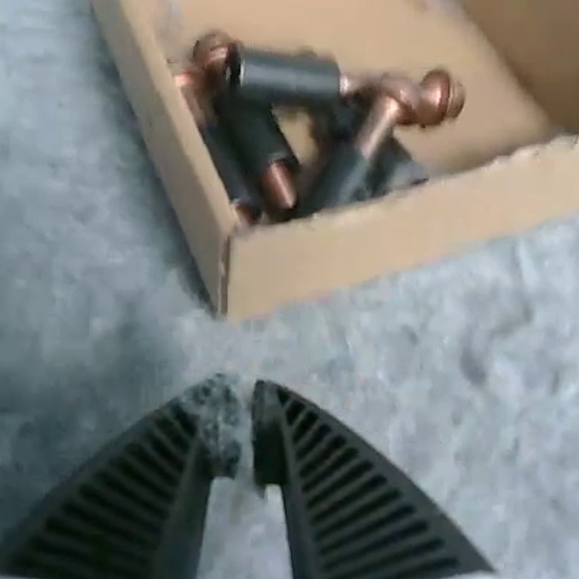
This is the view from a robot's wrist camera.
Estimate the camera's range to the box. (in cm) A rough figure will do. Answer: Approx. 24 centimeters
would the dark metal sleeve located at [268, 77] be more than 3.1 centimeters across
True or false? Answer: False
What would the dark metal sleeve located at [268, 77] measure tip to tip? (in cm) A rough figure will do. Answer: Approx. 4 centimeters
